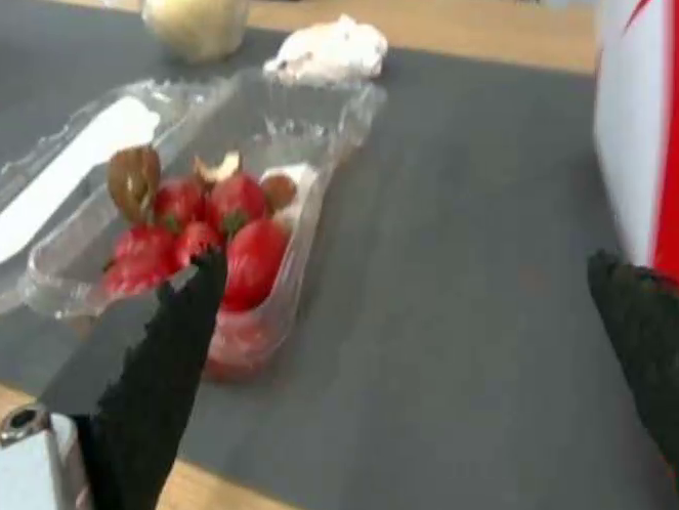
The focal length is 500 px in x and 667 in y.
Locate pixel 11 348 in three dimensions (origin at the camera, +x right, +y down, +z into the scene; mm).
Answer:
(-142, 31, 223)

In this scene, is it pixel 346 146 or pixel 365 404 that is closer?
pixel 365 404

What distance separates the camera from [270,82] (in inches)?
16.43

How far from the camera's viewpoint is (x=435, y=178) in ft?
1.035

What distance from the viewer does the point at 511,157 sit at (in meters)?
0.333

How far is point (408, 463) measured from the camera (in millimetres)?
177

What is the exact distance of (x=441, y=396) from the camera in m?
0.196

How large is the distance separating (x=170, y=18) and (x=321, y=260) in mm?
269

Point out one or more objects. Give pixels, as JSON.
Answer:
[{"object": "red scraps", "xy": [198, 237]}]

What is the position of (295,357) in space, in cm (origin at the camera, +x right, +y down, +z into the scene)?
(-1.9, 3.3, 21.4)

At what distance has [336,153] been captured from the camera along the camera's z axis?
0.329m

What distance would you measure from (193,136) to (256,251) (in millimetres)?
158

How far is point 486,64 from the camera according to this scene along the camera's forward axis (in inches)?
18.39

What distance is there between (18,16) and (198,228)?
0.511 m

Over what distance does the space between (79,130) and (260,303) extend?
0.763 ft

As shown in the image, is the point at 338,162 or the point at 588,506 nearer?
the point at 588,506

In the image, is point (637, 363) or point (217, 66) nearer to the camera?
point (637, 363)

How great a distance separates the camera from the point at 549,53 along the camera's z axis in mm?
495
